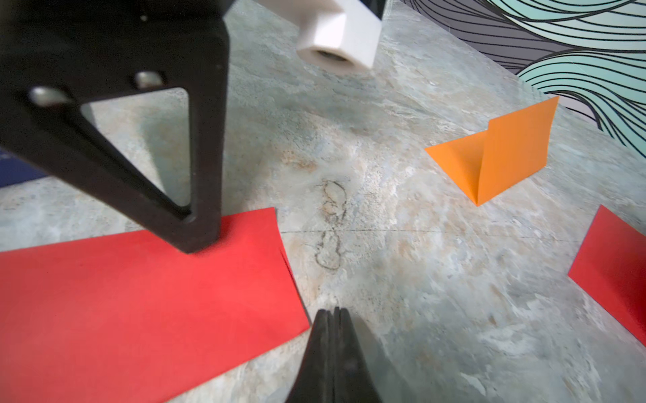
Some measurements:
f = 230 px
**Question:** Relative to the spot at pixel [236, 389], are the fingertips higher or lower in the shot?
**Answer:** Higher.

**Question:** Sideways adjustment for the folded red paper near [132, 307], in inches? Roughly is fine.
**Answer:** Left by 3 inches.

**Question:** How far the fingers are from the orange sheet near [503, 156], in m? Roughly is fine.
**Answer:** Around 0.17 meters.

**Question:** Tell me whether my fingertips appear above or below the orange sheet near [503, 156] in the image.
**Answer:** Below.

